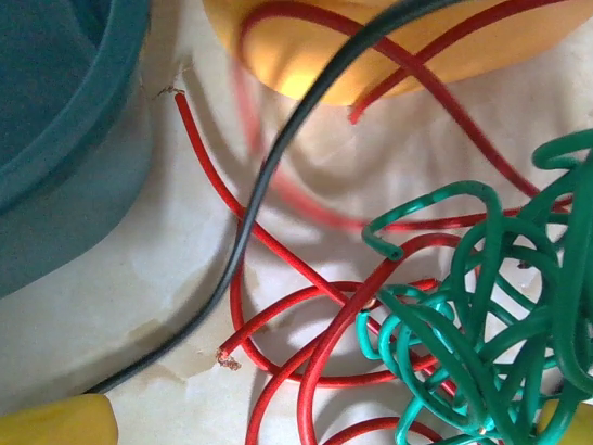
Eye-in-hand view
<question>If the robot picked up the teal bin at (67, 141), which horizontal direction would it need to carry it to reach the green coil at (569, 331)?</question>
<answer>right</answer>
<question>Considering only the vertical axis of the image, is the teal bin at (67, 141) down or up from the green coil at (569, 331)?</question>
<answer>up</answer>
